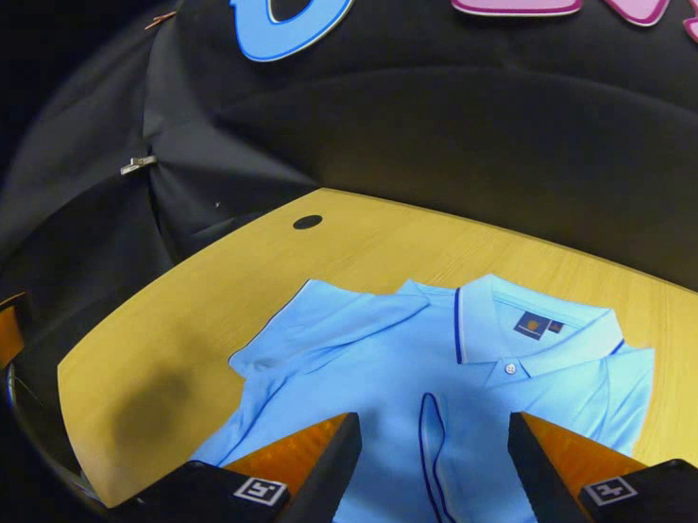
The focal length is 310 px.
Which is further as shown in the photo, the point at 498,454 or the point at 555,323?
the point at 555,323

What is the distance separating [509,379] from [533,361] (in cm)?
3.0

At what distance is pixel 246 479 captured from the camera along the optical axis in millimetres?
71

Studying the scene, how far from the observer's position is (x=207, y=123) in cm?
62.5

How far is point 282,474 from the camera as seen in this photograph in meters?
0.082

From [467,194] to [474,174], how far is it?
47mm

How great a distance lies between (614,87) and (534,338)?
11.08 inches

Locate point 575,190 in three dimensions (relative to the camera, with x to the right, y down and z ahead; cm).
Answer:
(24.2, -9.9, 25.9)

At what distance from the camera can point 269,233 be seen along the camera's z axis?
552 millimetres

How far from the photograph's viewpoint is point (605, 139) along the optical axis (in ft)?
0.620

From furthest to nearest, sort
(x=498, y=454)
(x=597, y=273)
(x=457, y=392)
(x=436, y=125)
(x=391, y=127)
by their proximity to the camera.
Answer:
(x=391, y=127)
(x=436, y=125)
(x=597, y=273)
(x=457, y=392)
(x=498, y=454)

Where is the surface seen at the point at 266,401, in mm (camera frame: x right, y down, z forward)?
(-83, 138, 242)

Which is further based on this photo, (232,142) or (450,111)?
(232,142)

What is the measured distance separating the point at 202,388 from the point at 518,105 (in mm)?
460

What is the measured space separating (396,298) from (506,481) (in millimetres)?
224

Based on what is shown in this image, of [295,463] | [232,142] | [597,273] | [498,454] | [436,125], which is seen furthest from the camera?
[232,142]

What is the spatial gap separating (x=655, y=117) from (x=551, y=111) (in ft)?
0.353

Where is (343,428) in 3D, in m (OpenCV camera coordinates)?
(-0.008, 0.088, 0.124)

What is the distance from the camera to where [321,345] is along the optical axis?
0.280 meters

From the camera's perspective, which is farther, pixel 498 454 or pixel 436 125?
pixel 436 125

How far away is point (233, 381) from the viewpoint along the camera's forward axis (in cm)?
27.0

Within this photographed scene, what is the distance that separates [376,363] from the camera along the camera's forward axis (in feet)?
0.818

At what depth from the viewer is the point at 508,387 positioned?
19.3 cm
